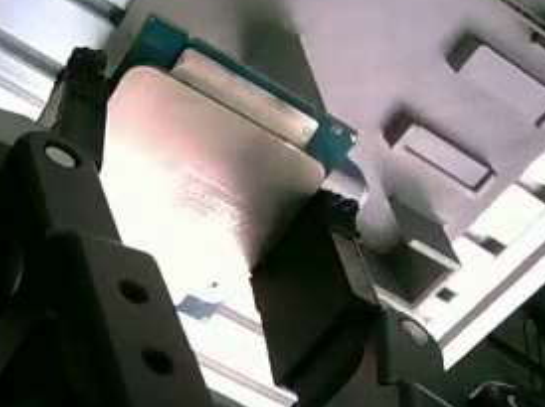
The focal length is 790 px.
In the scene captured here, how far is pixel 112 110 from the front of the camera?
136 millimetres

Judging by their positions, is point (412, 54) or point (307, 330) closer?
point (307, 330)

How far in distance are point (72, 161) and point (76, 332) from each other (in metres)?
0.036

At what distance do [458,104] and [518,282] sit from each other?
0.131m

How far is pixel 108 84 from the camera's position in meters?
0.136

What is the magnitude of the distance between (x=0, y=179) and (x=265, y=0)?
0.287 meters

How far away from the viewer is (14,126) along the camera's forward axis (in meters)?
0.117

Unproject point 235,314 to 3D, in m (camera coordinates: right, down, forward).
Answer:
(-0.023, 0.067, 0.477)

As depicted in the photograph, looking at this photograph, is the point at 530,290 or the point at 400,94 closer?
the point at 400,94

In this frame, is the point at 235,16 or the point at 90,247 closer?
the point at 90,247

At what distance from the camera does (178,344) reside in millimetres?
82

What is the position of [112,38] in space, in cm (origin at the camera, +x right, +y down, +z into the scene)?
(-7.7, -8.0, 37.5)

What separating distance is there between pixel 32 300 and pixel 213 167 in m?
0.063

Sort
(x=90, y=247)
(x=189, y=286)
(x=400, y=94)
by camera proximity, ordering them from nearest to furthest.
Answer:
(x=90, y=247) → (x=189, y=286) → (x=400, y=94)

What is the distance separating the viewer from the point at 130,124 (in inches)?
5.41

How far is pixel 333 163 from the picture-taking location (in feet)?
0.487

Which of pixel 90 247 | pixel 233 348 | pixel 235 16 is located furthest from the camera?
pixel 233 348

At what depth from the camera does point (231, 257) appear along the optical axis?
156 mm

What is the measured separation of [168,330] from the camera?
0.083 meters

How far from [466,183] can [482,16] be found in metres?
0.085

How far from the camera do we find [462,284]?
48.3 cm

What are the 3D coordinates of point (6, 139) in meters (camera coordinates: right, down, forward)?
(-0.039, -0.009, 0.112)
